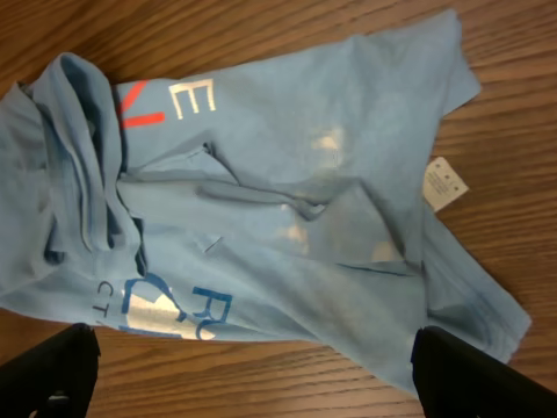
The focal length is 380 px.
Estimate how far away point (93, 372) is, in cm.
9.5
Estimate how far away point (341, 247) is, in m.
0.219
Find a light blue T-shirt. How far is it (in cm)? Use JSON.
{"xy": [200, 208], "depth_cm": 24.7}
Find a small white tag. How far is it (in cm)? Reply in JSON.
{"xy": [445, 186], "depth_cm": 22.9}
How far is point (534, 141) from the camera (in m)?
0.211
